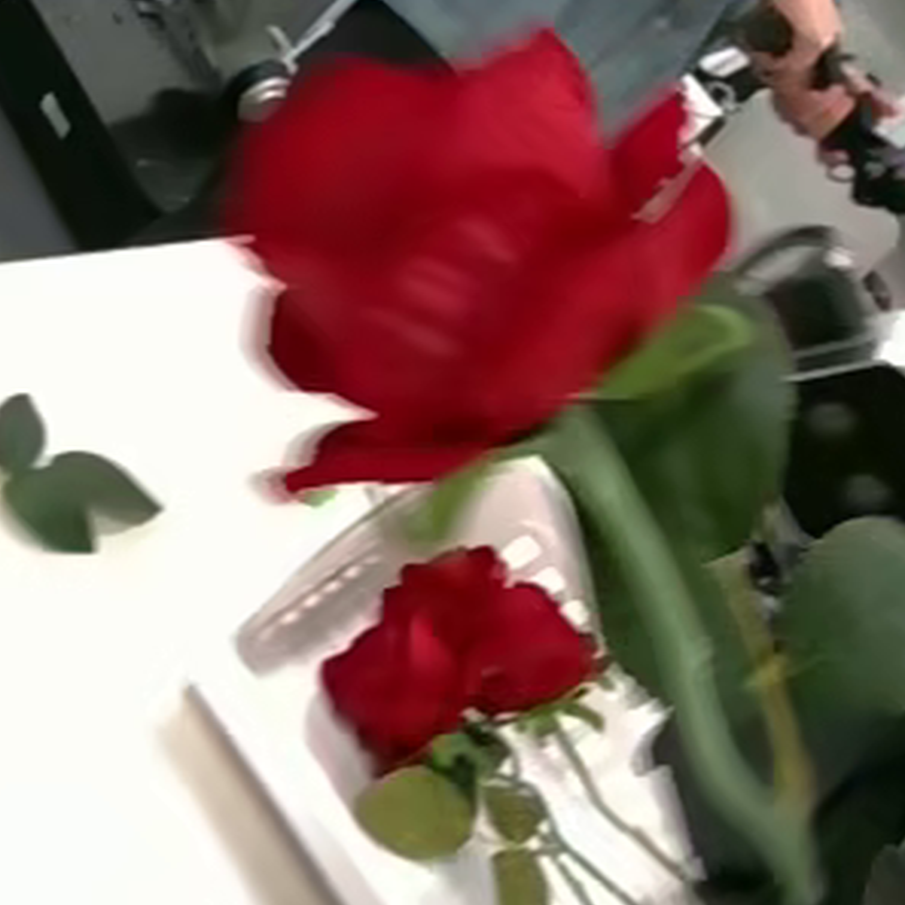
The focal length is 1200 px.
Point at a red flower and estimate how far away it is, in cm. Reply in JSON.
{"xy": [449, 638], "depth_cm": 63.1}
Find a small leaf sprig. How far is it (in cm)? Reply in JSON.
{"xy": [68, 501], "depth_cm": 60.3}
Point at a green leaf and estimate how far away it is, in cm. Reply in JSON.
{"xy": [409, 815], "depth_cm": 59.6}
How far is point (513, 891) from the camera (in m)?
0.61
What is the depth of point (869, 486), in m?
0.25
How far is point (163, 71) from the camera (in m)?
2.37
